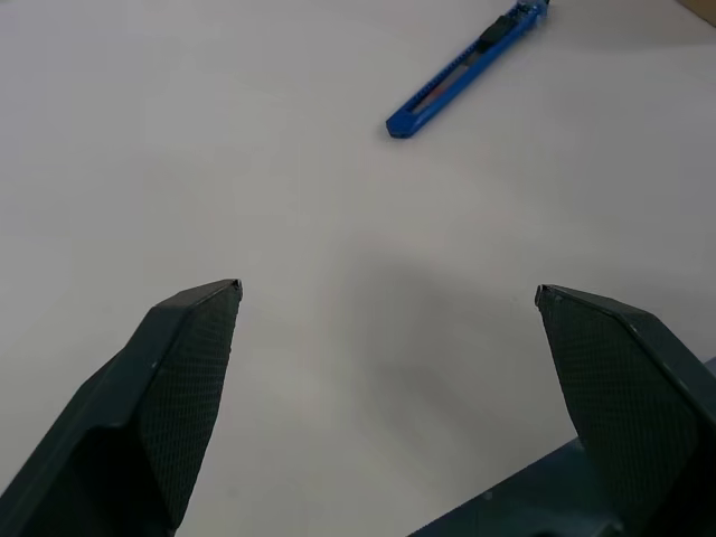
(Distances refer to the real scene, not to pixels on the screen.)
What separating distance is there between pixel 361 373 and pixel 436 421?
0.027 meters

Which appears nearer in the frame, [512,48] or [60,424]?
[60,424]

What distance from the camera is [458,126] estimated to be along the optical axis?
0.638 feet

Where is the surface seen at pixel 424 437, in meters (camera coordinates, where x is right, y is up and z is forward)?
(0.020, -0.048, 0.125)

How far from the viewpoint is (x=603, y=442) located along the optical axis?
74 millimetres

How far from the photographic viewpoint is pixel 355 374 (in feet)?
0.448

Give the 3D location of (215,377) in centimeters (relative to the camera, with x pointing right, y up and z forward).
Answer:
(-2.7, -2.1, 8.5)

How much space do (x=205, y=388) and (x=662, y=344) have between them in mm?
76

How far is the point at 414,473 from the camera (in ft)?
0.397

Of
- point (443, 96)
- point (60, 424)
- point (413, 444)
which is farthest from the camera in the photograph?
point (443, 96)

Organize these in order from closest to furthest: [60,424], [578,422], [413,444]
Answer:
1. [60,424]
2. [578,422]
3. [413,444]

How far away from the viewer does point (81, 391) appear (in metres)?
0.060

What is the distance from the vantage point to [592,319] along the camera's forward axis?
0.260 ft

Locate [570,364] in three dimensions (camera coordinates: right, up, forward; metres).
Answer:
(0.043, -0.019, 0.088)

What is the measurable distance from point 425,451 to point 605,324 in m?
0.068

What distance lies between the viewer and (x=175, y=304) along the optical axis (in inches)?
2.93

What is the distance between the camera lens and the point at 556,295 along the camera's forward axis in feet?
0.308

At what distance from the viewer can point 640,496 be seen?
2.55 inches

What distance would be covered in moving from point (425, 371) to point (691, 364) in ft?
0.257

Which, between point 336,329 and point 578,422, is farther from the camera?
point 336,329

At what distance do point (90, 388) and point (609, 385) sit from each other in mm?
81

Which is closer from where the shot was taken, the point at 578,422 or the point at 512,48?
the point at 578,422

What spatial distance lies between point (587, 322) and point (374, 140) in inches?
5.48
